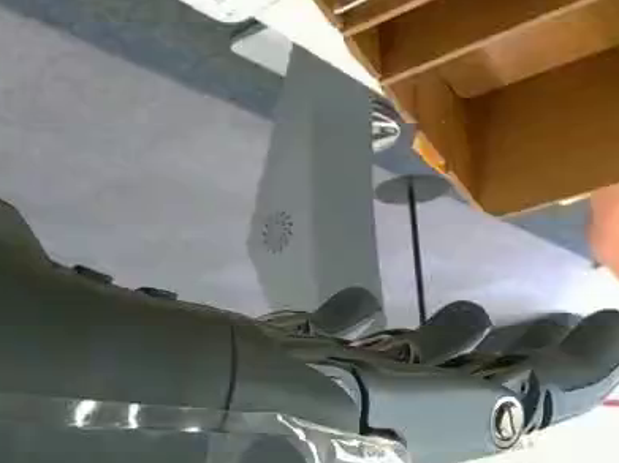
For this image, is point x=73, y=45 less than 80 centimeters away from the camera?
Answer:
No
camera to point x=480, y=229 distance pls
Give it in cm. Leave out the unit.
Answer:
313.8
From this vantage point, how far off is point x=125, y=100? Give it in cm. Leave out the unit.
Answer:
190.9
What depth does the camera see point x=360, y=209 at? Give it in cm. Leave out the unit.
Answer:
148.0
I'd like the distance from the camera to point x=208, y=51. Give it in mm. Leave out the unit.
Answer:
1703
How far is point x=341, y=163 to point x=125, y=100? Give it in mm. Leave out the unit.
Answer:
733
